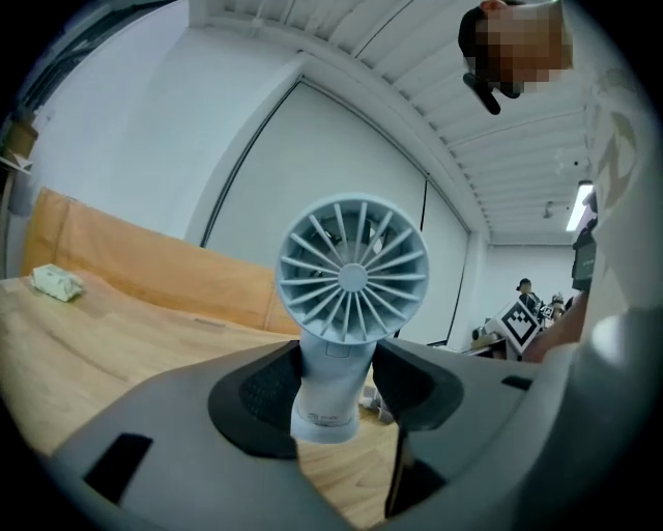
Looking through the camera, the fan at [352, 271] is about 6.8 centimetres away.
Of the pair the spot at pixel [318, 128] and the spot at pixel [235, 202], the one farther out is the spot at pixel [318, 128].
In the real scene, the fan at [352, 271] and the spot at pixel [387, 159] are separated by 174.0 centimetres, point to point.
